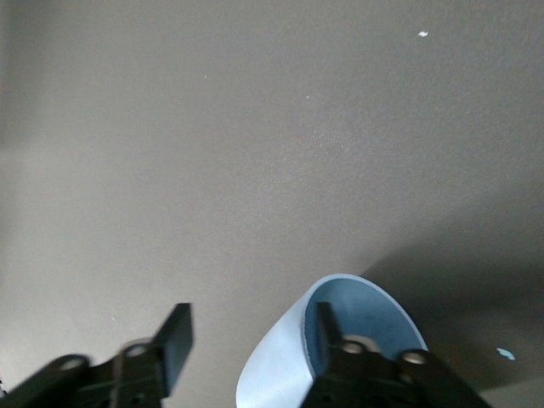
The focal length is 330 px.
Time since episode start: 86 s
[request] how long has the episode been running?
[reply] The episode has been running for 86 s.
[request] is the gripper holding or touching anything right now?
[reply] One finger overlaps the opening of a light blue cup, but it isn't clear whether the gripper is actually touching or holding it.
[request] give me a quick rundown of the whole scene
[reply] A light blue cup sits at the bottom of the view on a plain grey surface, with two black gripper fingers near it. There's a small blue scrap to the right of the cup and a tiny white speck near the top right. Shadows fall on the right side and at the upper left.
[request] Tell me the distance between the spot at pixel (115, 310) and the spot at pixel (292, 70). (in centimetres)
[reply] 36.7 centimetres.
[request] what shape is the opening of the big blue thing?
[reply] Round, seen as an oval
